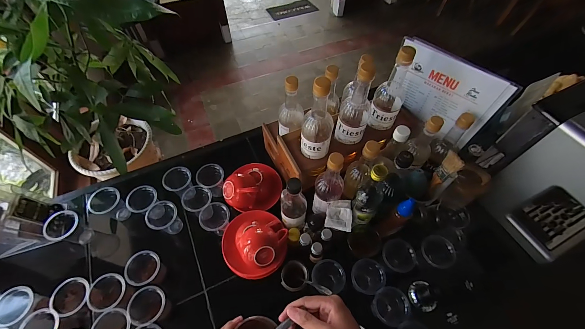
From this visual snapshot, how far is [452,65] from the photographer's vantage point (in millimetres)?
528

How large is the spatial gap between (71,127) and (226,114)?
1262mm

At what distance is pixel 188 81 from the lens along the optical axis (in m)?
2.174

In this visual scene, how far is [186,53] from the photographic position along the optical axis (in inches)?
94.17

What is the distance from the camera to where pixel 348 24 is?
2493mm

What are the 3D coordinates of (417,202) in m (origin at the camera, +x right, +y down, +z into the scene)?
(0.302, 0.093, 0.638)

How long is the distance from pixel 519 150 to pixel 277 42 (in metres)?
2.213

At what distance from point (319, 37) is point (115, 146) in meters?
2.103

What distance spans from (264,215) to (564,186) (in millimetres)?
645

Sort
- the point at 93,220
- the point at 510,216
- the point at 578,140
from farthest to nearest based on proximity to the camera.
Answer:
the point at 93,220 > the point at 510,216 > the point at 578,140

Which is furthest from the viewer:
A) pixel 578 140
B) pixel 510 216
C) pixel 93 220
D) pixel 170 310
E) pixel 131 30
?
pixel 131 30

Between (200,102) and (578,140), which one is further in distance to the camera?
(200,102)

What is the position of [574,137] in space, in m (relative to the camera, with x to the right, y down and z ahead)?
(0.511, -0.049, 0.478)

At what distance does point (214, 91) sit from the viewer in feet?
7.001

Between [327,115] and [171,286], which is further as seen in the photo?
[171,286]

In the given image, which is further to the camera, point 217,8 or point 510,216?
point 217,8

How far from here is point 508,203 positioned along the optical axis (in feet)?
2.191

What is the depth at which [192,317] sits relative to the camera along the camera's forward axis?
2.577ft

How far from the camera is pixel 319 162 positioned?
1.974 ft

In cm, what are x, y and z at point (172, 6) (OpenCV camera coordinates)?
(-96.7, -127.9, 213.9)

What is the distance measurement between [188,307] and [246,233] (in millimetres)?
367

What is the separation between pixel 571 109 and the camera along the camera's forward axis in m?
0.505

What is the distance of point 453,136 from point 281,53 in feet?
6.714
